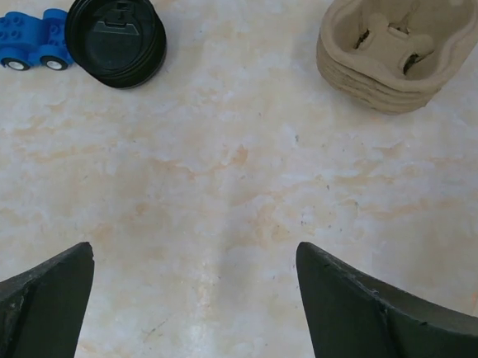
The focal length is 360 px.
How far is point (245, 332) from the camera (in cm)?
32.6
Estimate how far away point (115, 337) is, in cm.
34.5
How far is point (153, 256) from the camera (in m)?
0.353
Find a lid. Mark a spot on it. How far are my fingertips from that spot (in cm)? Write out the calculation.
Where the fingertips would meet: pixel (194, 249), depth ≈ 14.9 cm
Lid: pixel (115, 30), depth ≈ 35.0 cm
Forward = object depth − fingertip depth = 35.0 − 14.9 = 20.1 cm
Right of the fingertips ≈ -8.4 cm
Down from the fingertips ≈ -18.8 cm
Straight-line distance = √(forward² + right² + down²) = √(20.1² + (-8.4)² + (-18.8)²) = 28.8 cm
